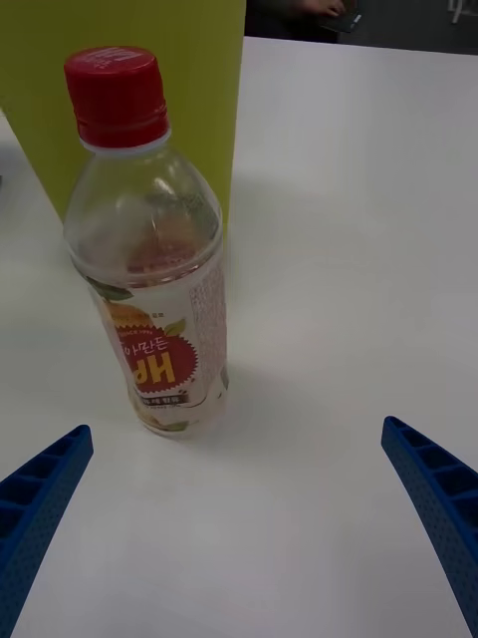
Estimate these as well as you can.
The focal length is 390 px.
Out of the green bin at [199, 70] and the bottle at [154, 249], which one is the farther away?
green bin
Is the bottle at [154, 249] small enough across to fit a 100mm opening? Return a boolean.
True
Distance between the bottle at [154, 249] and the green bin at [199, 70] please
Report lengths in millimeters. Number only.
165
